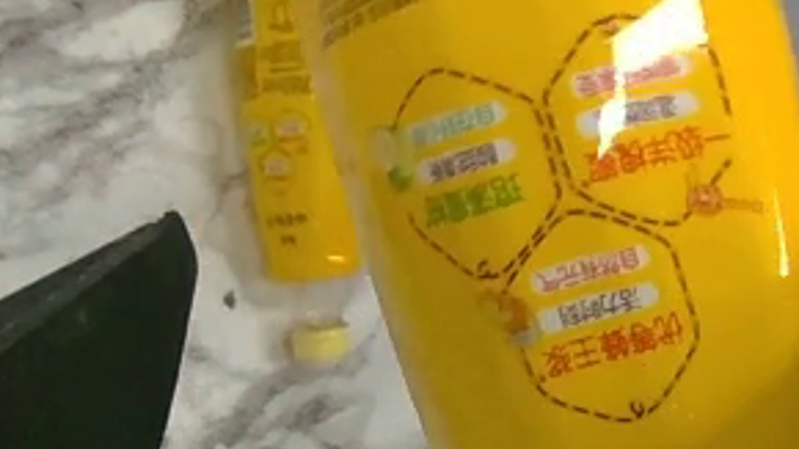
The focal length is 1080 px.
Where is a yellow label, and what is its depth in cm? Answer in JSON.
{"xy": [557, 72], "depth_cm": 11.5}
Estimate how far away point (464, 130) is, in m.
0.116
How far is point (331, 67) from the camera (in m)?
0.124
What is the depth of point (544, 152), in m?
0.115
